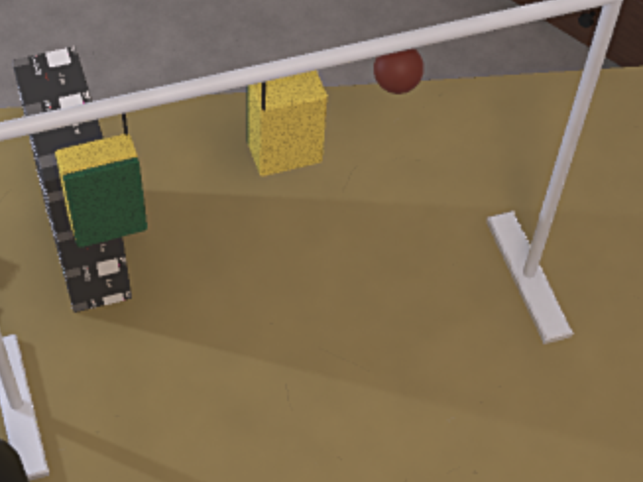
Prompt: Quick check: how far is the ball near (x=400, y=71) from the spot at (x=219, y=87)? Report lengths in feet. Just the number.
Response: 0.5

Prompt: Is the gap between the camera and the sponge near (x=286, y=122) smaller than 1.5 ft? Answer yes or no.
Response: no

Prompt: Would you say the ball near (x=400, y=71) or the spot at (x=543, y=290) is farther from the camera?
Response: spot at (x=543, y=290)

Prompt: Find the depth of the spot at (x=219, y=87). Report lengths in feet. Just the number.
Response: 3.3

